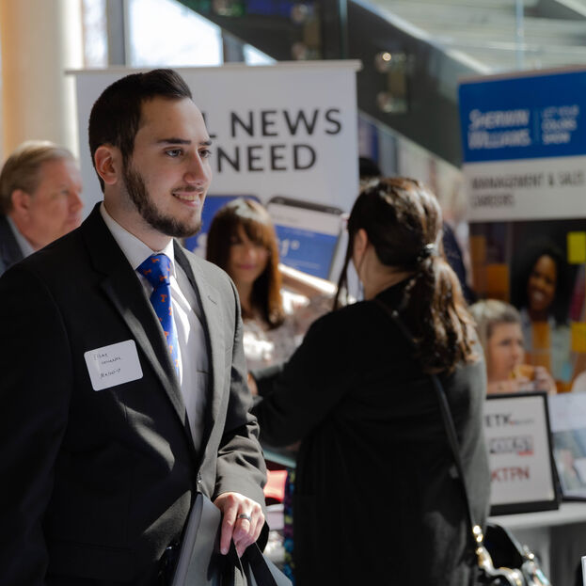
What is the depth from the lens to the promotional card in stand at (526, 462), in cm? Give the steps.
Edge pixels: (518, 393), (526, 512)
Real size across the line of sight ≈ 31.1 cm
Size in pixels = √((526 − 518)² + (512 − 393)²) = 119 px
Focal length ≈ 2290 px
Distance from the camera = focal length × real size ÷ size in pixels = 2290 × 31.1 ÷ 119 = 598.5 cm
